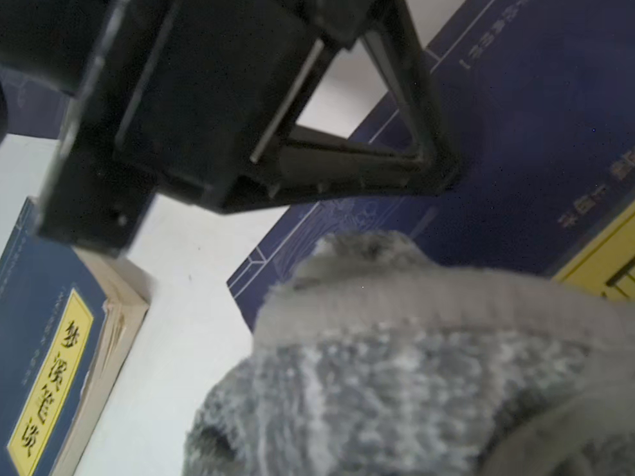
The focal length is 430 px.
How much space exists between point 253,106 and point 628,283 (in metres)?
0.115

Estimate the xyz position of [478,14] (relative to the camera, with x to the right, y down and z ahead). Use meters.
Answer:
(0.060, -0.076, 0.159)

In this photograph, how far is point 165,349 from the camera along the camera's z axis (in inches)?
8.33

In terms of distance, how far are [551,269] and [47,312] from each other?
0.256m

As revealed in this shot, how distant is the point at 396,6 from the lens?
0.103 metres

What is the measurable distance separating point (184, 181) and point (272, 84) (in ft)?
0.086

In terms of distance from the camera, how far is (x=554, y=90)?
14.1cm

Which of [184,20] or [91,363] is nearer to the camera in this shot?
[184,20]

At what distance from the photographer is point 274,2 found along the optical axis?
2.97 inches

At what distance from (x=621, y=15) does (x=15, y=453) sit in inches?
13.14

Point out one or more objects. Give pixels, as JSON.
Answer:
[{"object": "grey striped cloth", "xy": [389, 432]}]

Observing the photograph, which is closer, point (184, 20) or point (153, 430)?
point (184, 20)

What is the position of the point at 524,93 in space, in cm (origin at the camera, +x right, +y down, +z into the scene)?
(7.1, -4.6, 14.6)

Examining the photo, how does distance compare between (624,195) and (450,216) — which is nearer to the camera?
(624,195)

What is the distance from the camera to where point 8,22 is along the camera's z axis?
2.83 inches

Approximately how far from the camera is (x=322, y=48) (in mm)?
85

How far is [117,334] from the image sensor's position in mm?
216

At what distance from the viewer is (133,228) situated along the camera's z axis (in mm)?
92
